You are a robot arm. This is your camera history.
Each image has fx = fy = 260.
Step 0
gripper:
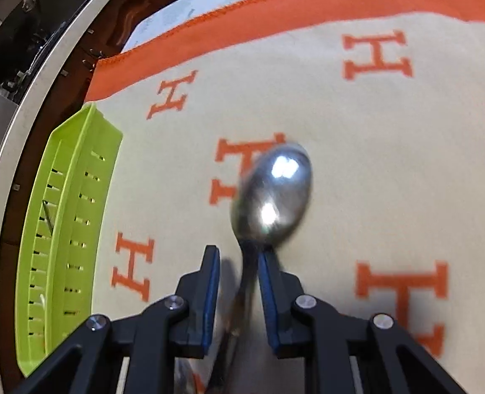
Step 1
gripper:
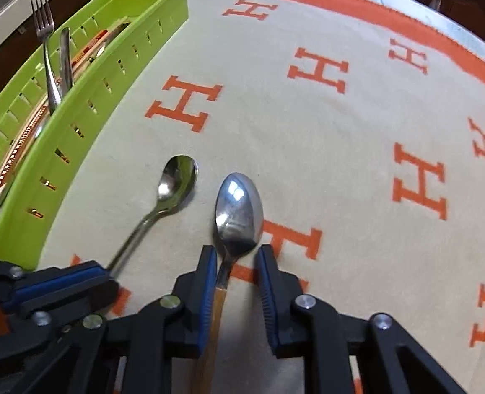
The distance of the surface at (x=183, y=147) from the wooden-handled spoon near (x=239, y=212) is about 2.4 inches.
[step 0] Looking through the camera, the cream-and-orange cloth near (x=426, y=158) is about 4.1 inches away.
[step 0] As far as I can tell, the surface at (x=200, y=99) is 7.6 inches from the camera.
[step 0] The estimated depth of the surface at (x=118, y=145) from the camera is 9.1 inches.
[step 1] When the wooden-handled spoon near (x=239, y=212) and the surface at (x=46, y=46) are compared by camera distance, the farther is the surface at (x=46, y=46).
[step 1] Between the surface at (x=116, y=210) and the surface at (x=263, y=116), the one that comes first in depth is the surface at (x=116, y=210).
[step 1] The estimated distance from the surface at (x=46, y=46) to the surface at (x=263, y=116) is 8.6 inches.
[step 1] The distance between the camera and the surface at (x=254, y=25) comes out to 8.2 inches.
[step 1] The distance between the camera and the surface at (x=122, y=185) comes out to 5.8 inches.
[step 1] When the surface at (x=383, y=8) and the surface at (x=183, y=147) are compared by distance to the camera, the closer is the surface at (x=183, y=147).
